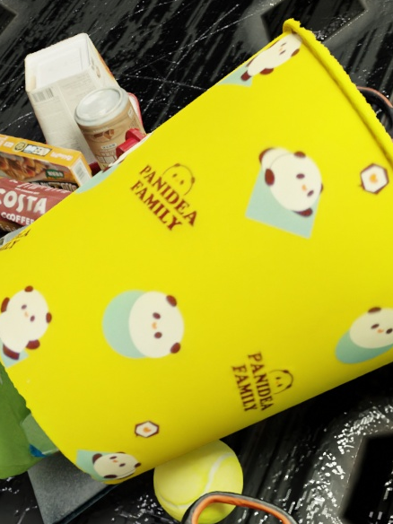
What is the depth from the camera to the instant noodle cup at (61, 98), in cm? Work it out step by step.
Opposite edges: (30, 54), (113, 163)
Real size parallel to the image plane ~ 15.2 cm
Size in the image = sqrt((113 - 30)**2 + (163 - 54)**2) = 137 px
Focal length ~ 820 px
Distance from the camera = focal length * real size / size in the image = 820 * 15.2 / 137 = 91.0 cm
